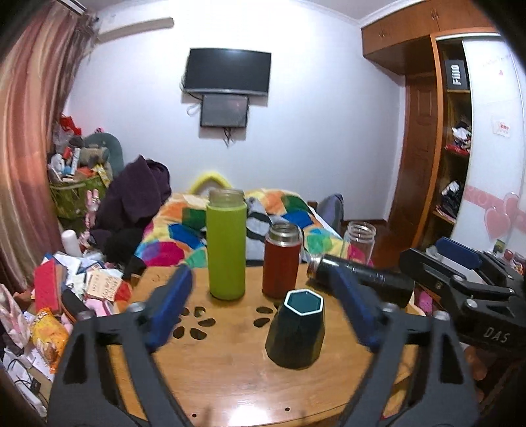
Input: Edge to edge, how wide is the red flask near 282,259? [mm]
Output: The red flask near 282,259: about 59 mm.
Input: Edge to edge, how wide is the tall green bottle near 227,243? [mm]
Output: The tall green bottle near 227,243: about 61 mm.
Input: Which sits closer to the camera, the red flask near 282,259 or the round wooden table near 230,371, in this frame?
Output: The round wooden table is closest.
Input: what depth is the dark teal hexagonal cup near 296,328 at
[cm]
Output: Roughly 18.7 cm.
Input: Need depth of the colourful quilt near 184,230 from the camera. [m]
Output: About 0.780 m.
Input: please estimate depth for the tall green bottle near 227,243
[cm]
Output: Its depth is about 29.7 cm.
